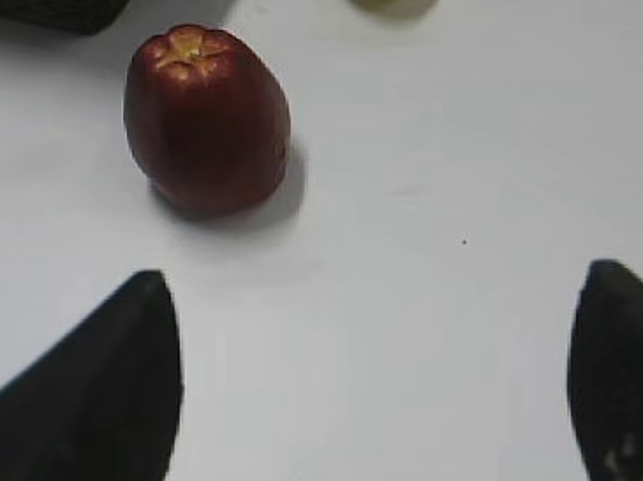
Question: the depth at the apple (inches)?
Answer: Approximately 14.5 in

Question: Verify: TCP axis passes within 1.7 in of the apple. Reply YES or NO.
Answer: NO

